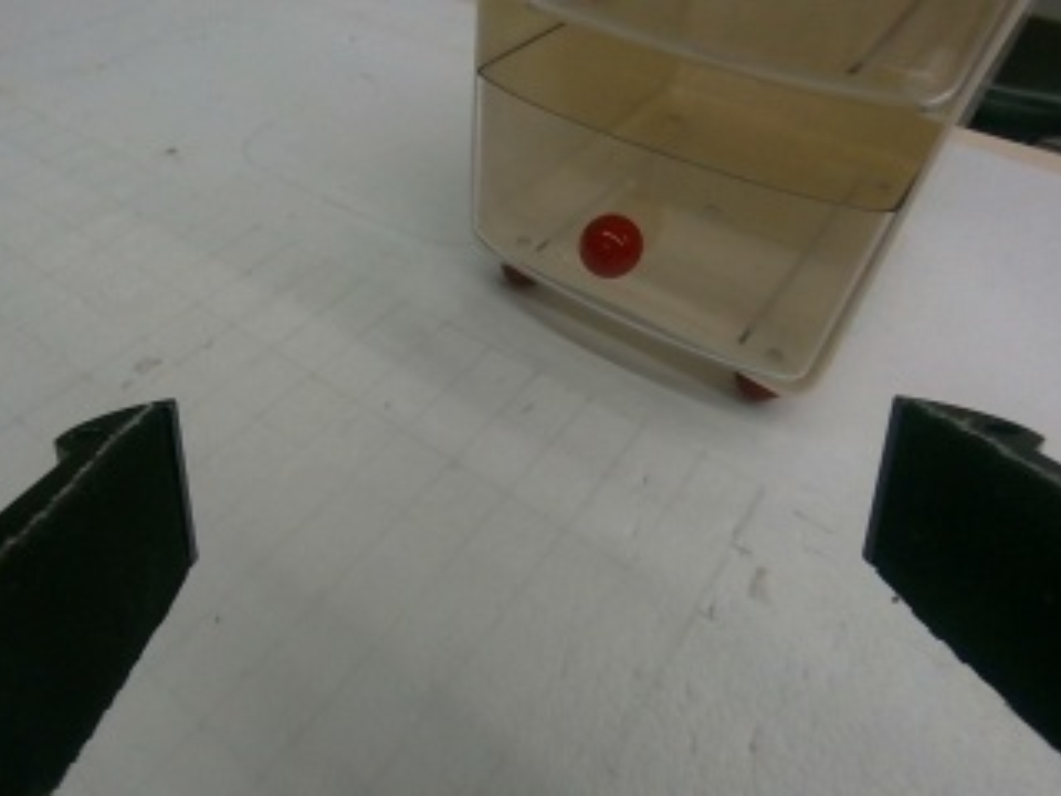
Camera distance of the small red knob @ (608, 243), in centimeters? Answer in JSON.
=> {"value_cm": 19}
